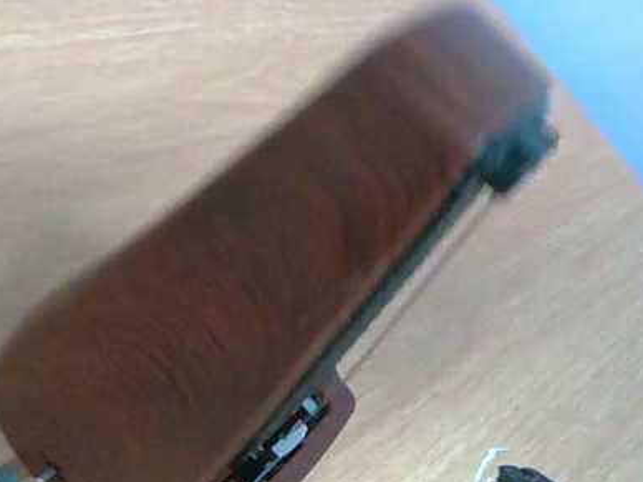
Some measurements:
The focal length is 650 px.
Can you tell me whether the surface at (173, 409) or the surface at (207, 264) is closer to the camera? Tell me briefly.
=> The closer one is the surface at (207, 264).
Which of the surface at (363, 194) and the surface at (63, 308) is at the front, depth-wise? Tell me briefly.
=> The surface at (363, 194), I think.
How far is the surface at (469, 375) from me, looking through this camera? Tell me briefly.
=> It's roughly 36.5 centimeters from the lens.
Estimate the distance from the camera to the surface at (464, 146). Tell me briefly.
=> Estimated at 10.6 centimeters.
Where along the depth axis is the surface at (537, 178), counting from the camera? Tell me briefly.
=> That's 51.7 centimeters.
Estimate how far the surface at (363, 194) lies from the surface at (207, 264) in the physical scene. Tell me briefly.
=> About 4.0 centimeters apart.
